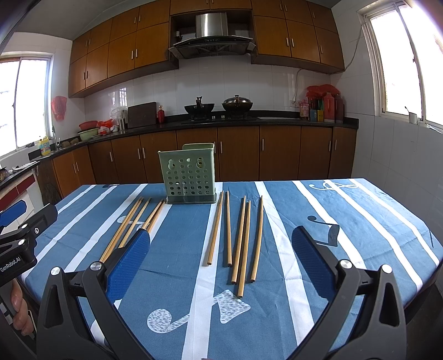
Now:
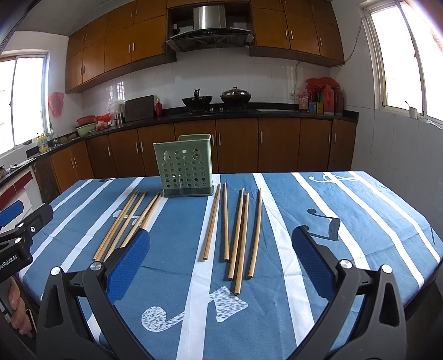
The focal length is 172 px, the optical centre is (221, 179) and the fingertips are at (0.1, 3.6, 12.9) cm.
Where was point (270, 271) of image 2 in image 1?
[271, 275]
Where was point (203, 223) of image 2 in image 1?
[206, 230]
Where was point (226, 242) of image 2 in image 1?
[229, 248]
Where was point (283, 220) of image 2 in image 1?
[284, 226]
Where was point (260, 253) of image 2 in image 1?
[262, 258]
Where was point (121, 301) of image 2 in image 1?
[123, 302]
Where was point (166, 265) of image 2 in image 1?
[171, 270]
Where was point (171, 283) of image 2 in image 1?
[176, 286]
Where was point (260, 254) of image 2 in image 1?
[262, 259]
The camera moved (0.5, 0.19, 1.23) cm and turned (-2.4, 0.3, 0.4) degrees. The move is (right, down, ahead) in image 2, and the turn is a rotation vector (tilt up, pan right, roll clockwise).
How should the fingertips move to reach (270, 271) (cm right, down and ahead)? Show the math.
In image 1: (271, 275)
Lens distortion: too large to triangulate
Depth by eye ≈ 21.5 cm
Right of the camera ≈ 7.0 cm
Down from the camera ≈ 13.3 cm
From the fingertips = (right, down, depth) - fingertips = (7.0, 13.3, 21.5) - (0.1, 3.6, 12.9) = (6.9, 9.7, 8.6) cm
Would closing now pinch that exact spot? no
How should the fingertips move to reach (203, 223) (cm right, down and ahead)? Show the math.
In image 1: (206, 230)
Lens distortion: small
Corrected for the turn = (206, 230) rotated by (2.4, -0.3, -0.4) degrees = (206, 222)
Disparity in x = 206 - 203 = 3 px, too small to triangulate
Depth by eye ≈ 32.8 cm
Right of the camera ≈ -3.6 cm
Down from the camera ≈ 8.6 cm
From the fingertips = (right, down, depth) - fingertips = (-3.6, 8.6, 32.8) - (0.1, 3.6, 12.9) = (-3.7, 5.0, 19.9) cm
Would closing now pinch that exact spot? no
